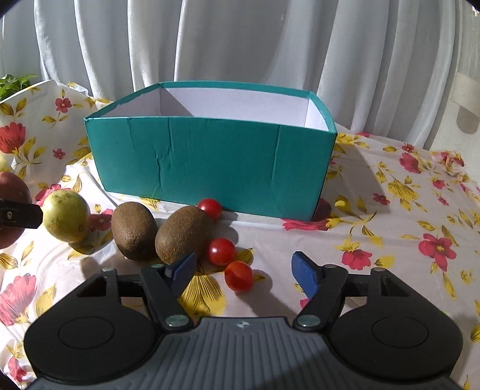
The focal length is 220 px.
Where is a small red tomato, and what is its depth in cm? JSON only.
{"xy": [239, 274], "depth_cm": 17.5}
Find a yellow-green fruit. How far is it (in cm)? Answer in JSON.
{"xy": [65, 210], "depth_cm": 17.6}
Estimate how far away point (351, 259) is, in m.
0.21
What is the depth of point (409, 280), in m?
0.19
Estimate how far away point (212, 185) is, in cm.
24.0
